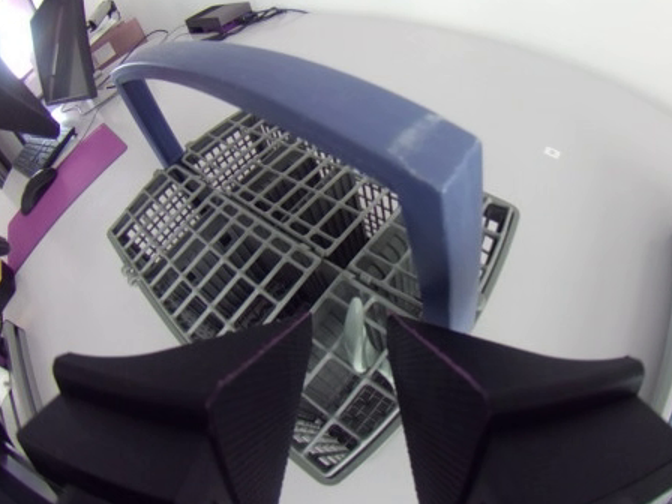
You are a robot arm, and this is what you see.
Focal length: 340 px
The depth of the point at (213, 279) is 6 in.
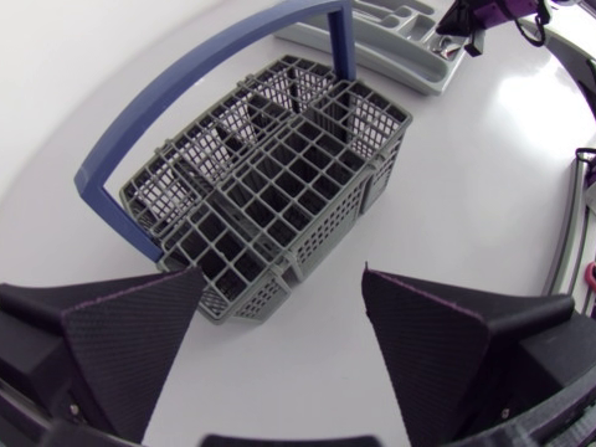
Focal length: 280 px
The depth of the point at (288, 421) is 9 in.
